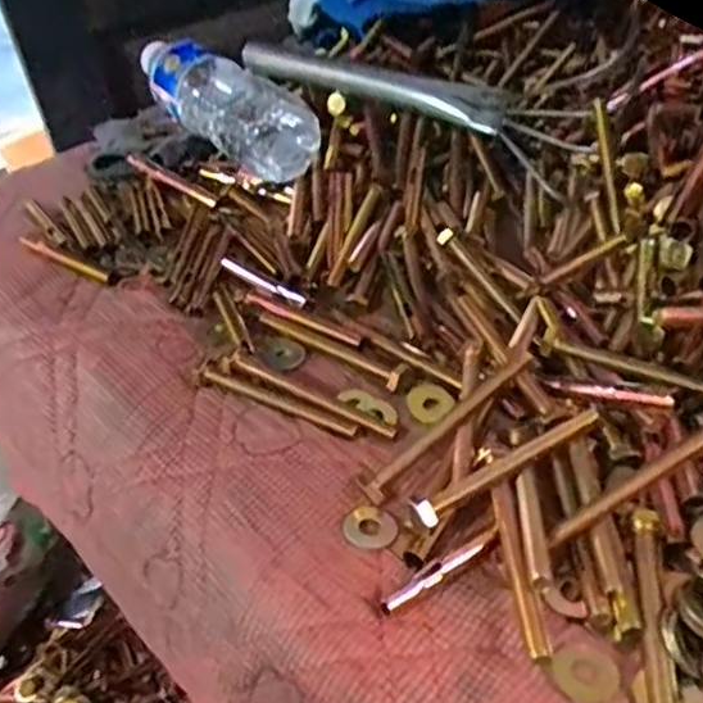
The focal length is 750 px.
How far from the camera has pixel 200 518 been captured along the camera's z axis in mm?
366

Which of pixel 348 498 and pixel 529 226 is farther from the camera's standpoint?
pixel 529 226

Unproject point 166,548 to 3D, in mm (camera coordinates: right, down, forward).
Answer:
(-91, 97, 368)

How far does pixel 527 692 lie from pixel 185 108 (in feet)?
1.590

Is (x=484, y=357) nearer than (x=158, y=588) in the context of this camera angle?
No

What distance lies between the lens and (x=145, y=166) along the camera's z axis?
0.566m

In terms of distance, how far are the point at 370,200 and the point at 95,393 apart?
222 mm

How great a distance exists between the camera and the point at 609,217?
0.452 meters

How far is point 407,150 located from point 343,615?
1.202ft

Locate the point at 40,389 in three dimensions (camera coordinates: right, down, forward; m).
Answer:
(-0.190, 0.023, 0.456)

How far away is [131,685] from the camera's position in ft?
2.288

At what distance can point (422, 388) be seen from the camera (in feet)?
1.351

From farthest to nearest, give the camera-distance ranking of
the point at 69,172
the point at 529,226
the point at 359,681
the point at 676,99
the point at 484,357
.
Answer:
the point at 69,172 > the point at 529,226 > the point at 676,99 > the point at 484,357 > the point at 359,681

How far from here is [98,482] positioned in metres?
0.412

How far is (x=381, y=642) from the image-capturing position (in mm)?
300

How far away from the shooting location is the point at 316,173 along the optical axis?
55.7cm

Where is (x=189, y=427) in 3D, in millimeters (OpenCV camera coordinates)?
(-87, 41, 403)

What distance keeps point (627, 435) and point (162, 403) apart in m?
0.247

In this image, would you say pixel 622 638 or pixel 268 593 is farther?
pixel 268 593

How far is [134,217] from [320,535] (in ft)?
1.015

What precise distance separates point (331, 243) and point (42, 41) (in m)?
0.443

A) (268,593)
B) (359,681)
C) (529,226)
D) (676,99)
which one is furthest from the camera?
(529,226)

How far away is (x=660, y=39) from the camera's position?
19.84 inches
